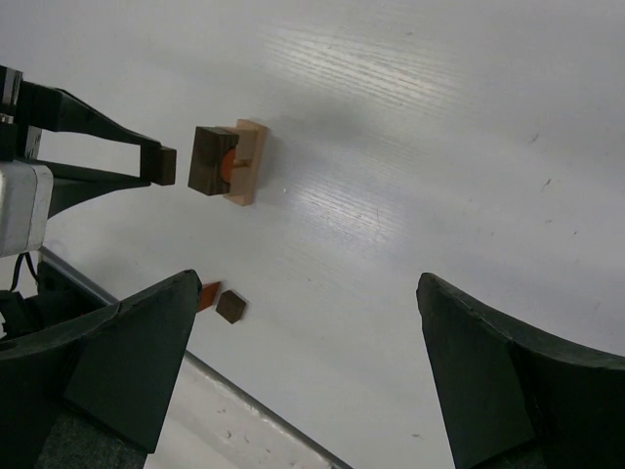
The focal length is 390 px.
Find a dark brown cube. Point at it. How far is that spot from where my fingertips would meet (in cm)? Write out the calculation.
Where the fingertips would meet: at (306, 280), depth ≈ 14.9 cm
Dark brown cube: at (230, 305), depth ≈ 46.7 cm
Forward = object depth − fingertip depth = 46.7 − 14.9 = 31.8 cm
Right of the fingertips ≈ -10.3 cm
Down from the fingertips ≈ 7.0 cm
Straight-line distance = √(forward² + right² + down²) = √(31.8² + (-10.3)² + 7.0²) = 34.2 cm
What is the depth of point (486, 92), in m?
0.301
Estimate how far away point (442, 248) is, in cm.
34.3
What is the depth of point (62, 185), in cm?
23.0
